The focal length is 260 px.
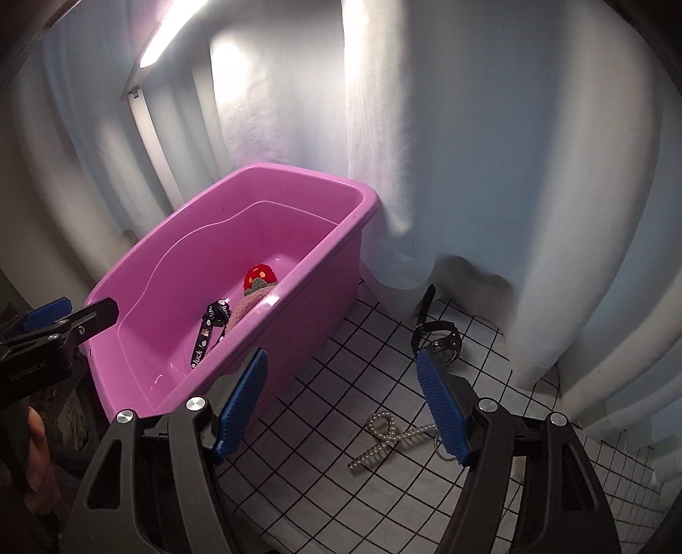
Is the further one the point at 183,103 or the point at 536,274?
the point at 183,103

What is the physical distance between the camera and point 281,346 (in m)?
0.258

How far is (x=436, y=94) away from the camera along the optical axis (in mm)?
155

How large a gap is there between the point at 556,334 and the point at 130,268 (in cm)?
52.4

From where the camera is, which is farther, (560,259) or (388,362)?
(388,362)

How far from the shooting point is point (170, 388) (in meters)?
0.324

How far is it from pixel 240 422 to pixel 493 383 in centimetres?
34.9

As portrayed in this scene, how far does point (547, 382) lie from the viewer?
0.951 feet

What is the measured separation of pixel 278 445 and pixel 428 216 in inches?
12.75

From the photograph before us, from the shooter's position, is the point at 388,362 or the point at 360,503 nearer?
the point at 360,503

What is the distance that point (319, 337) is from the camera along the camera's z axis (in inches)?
13.78

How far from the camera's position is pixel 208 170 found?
51.5 centimetres

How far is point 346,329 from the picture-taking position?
15.28 inches

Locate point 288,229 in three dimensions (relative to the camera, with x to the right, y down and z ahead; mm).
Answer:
(-91, -101, 427)

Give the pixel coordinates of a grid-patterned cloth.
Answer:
(341, 409)

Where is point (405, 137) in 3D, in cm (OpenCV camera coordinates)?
(5.2, -12.7, 18.9)

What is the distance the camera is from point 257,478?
0.840ft

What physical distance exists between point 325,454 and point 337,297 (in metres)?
0.201
